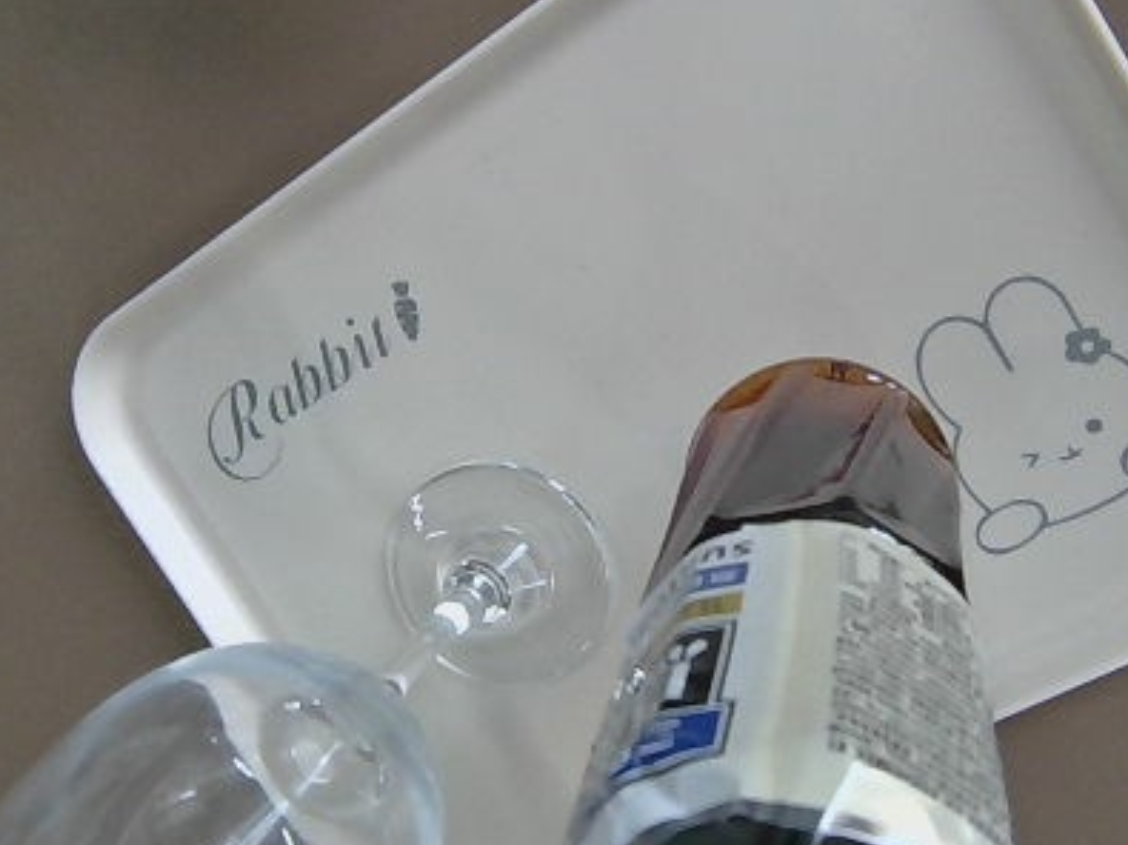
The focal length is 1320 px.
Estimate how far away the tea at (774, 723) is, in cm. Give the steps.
True span ≈ 4.8 cm
Opposite edges: (603, 723), (992, 723)
Apparent span = 992 − 603 = 389 px
Depth = focal length × true span ÷ apparent span = 1320 × 4.8 ÷ 389 = 16.3 cm
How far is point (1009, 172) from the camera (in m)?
0.326
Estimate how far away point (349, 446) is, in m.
0.393
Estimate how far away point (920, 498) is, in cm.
21.8
